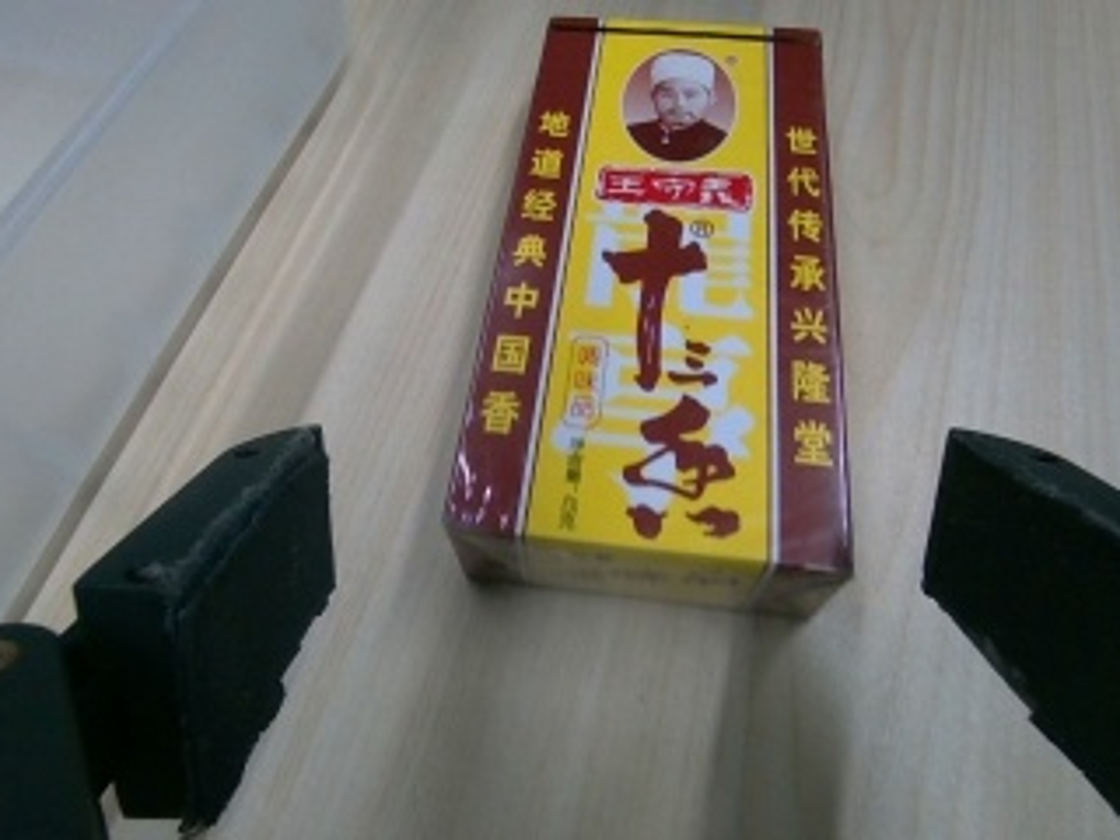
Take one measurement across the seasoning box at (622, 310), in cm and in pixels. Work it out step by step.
Physical size ~ 5.9 cm
Edge pixels: (487, 302), (839, 324)
Size in the image = sqrt((839 - 487)**2 + (324 - 302)**2) = 353 px
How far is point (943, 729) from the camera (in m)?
0.119
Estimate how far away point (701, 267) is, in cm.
13.2
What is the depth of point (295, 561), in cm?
8.4
